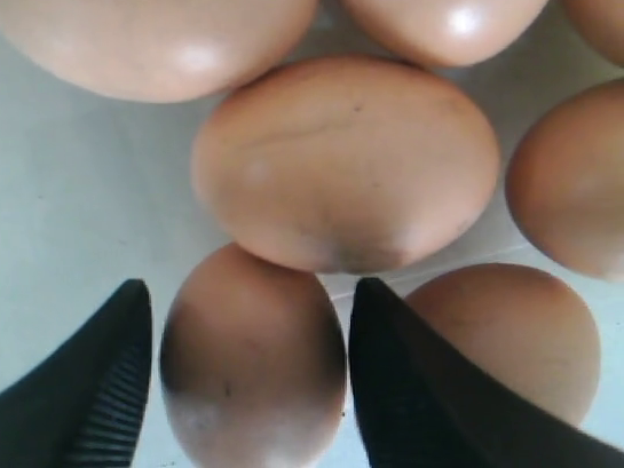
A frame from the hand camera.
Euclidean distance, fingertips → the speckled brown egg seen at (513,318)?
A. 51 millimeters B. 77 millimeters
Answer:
A
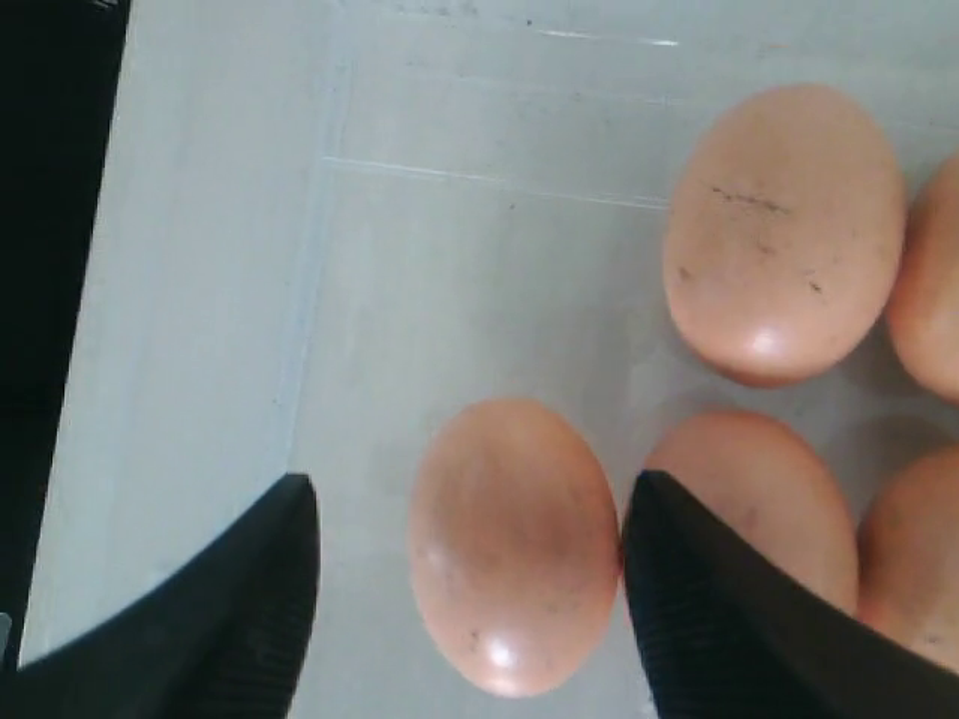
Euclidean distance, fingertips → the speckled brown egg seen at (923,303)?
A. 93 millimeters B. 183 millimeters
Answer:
A
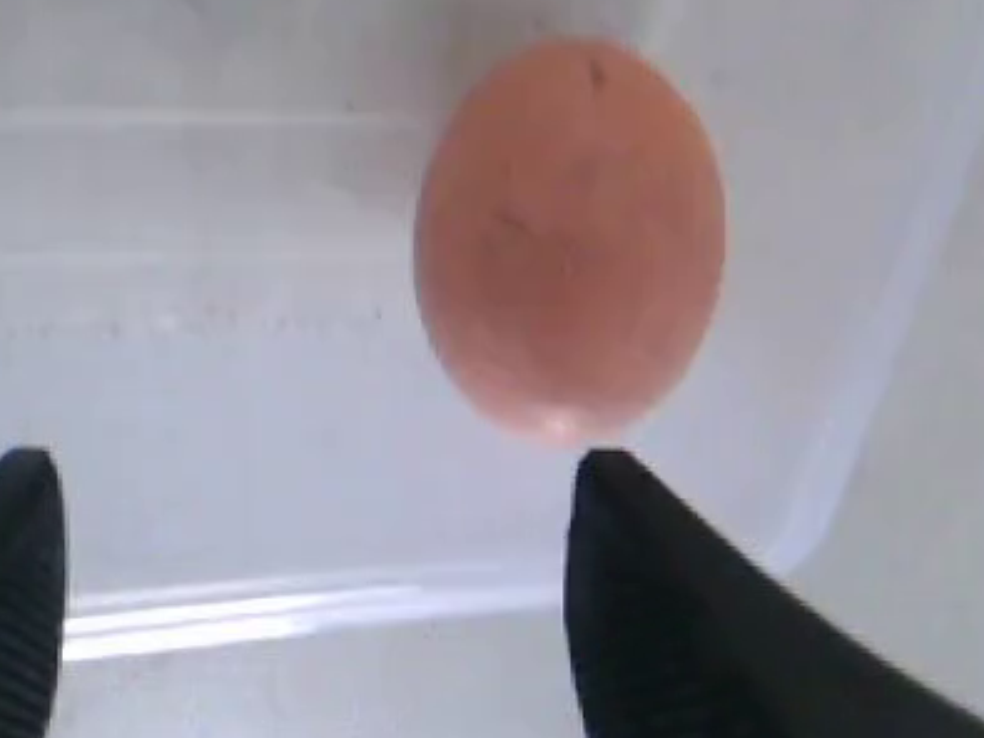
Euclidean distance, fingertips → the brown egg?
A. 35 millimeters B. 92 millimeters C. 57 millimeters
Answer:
C
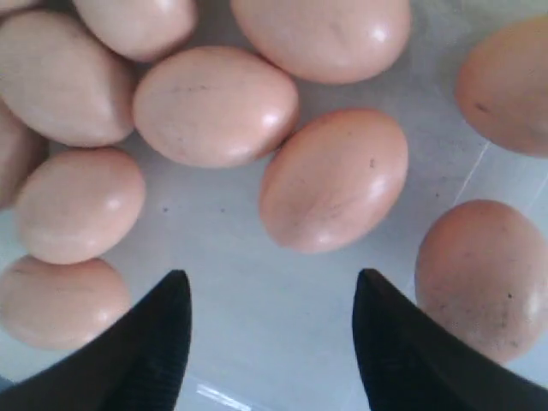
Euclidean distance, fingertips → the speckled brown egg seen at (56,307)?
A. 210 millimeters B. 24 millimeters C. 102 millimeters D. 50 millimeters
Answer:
C
